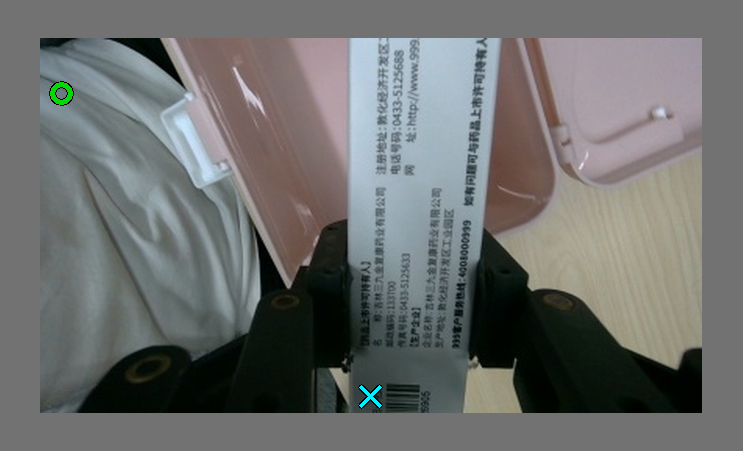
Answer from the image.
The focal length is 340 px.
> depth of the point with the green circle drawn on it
approx. 27.9 cm
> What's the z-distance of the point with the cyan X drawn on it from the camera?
approx. 8.9 cm
